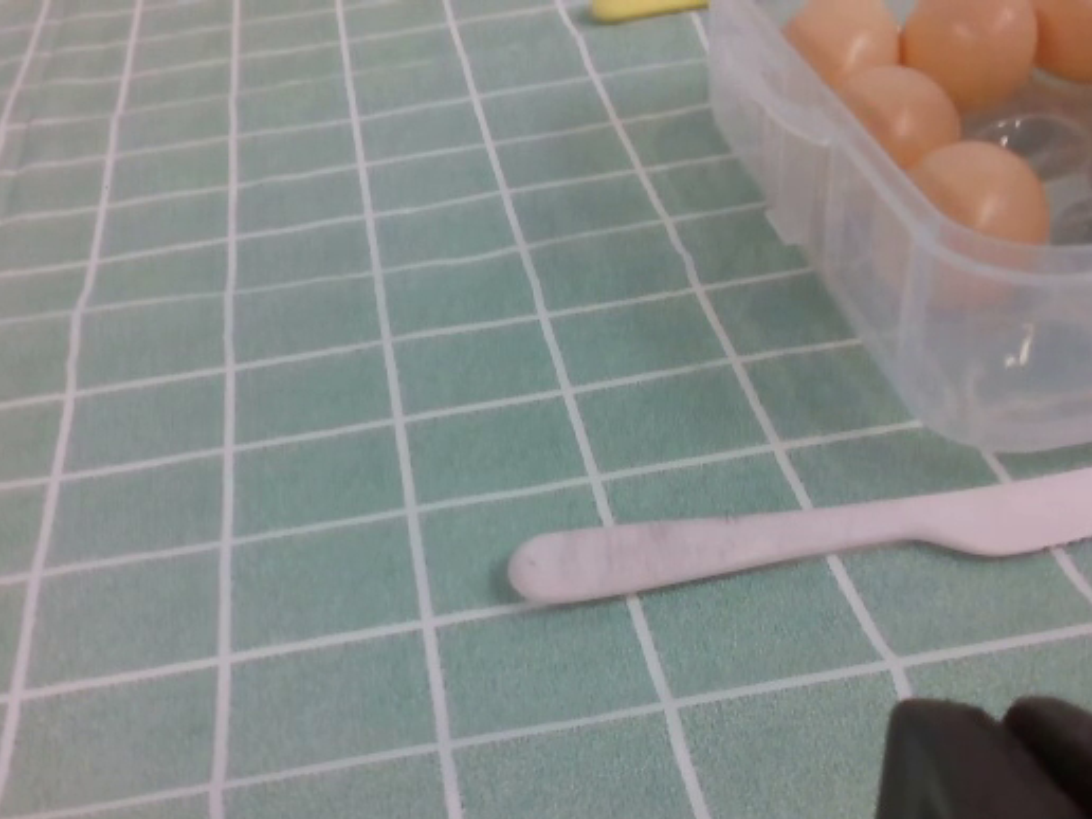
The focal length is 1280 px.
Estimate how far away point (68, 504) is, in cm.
35.6
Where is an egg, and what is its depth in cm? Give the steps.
Pixel: (972, 43)
Endpoints: (902, 56), (1033, 56)
Apparent size = 1033 - 902 = 131 px
Real size ≈ 4.0 cm
Depth = focal length * real size / apparent size = 1280 * 4.0 / 131 = 39.1 cm
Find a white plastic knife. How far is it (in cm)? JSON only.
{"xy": [1023, 517], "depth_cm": 30.2}
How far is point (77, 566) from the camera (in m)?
0.336
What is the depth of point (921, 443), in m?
0.329
